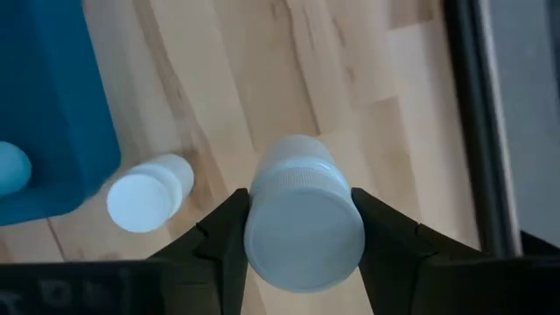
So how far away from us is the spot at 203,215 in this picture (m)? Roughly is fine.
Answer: 0.24 meters
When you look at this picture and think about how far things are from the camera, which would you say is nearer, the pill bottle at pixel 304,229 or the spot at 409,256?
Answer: the spot at 409,256
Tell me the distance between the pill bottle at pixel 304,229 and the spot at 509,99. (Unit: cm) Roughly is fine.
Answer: 98 centimeters
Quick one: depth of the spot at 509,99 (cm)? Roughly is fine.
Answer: 80 centimeters
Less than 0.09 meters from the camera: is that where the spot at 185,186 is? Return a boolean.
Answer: false
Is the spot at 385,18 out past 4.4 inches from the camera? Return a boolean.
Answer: true
